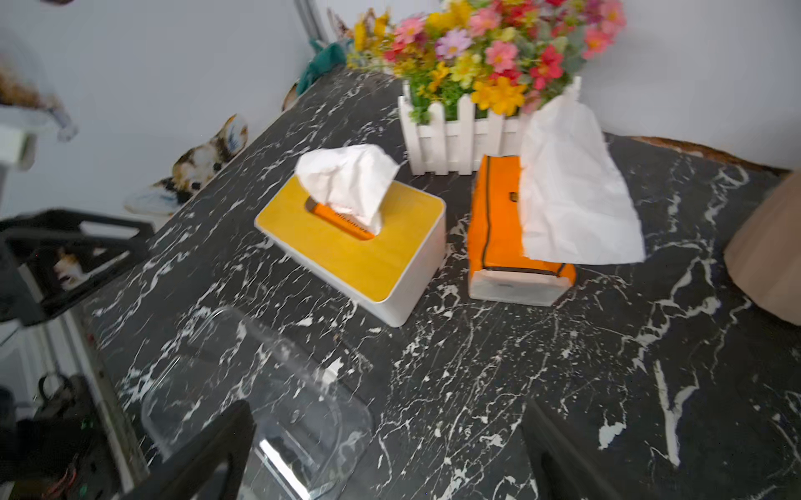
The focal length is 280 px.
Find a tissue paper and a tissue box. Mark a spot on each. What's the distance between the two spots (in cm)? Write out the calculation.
Tissue paper: at (580, 221), depth: about 24.9 cm
Tissue box: at (507, 278), depth: about 27.9 cm
Gap in the image plane: about 7.2 cm
Depth gap = 27.9 - 24.9 = 3.0 cm
Straight-line distance = sqrt(gap in the image plane^2 + depth gap^2) = sqrt(7.2^2 + 3.0^2) = 7.8 cm
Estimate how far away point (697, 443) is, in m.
0.24
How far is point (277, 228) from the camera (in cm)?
34.1
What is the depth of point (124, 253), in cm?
25.5
